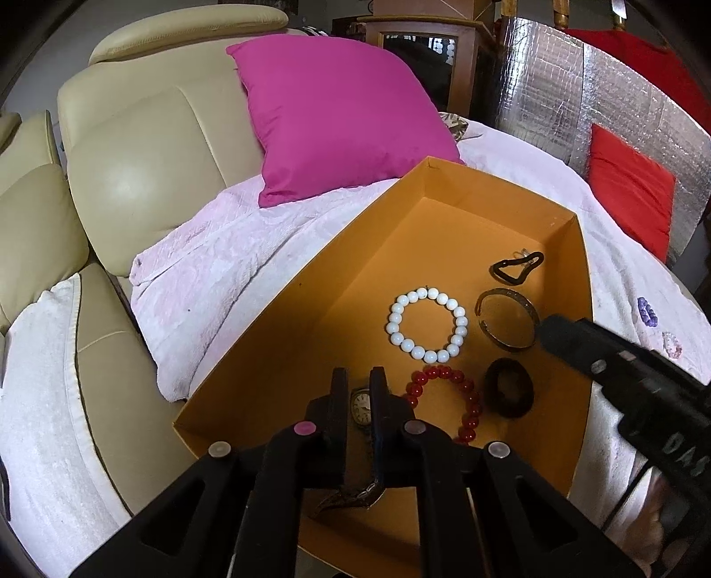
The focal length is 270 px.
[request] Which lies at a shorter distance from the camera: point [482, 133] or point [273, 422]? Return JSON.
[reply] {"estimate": "point [273, 422]"}
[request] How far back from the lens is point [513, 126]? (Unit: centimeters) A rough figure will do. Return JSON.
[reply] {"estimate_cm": 75}
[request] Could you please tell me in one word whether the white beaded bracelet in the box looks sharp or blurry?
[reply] Sharp
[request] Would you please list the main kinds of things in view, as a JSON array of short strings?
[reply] ["box", "beaded bracelets", "wristwatch", "metal bangle", "black bands", "cushions", "sofa", "towels", "gripper"]
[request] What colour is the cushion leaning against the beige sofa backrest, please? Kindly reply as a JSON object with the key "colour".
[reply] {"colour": "magenta"}
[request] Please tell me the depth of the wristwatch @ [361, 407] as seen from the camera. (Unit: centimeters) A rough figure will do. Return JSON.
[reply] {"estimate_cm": 16}
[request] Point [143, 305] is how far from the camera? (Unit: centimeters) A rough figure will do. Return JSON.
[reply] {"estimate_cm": 27}
